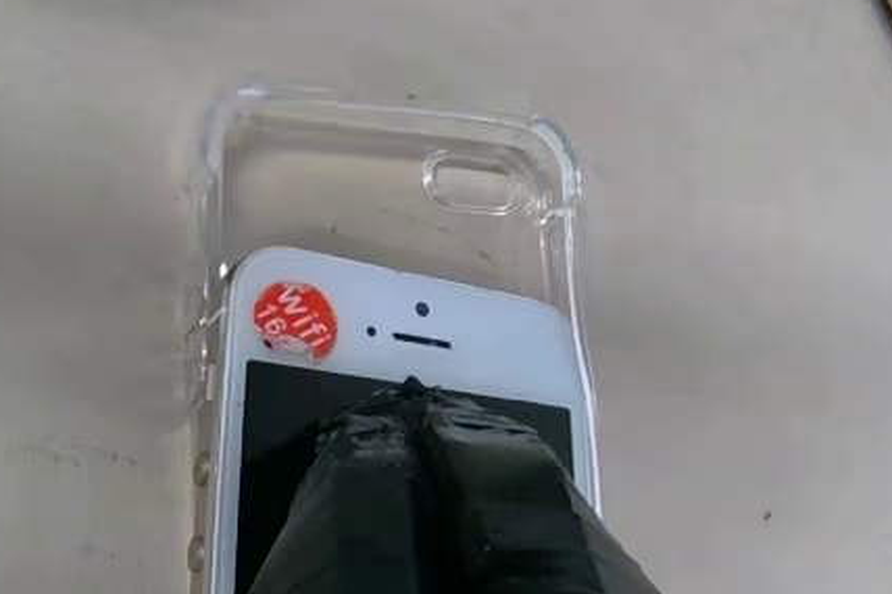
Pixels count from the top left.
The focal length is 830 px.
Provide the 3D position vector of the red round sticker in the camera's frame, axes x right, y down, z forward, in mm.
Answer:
(-4, -7, 106)
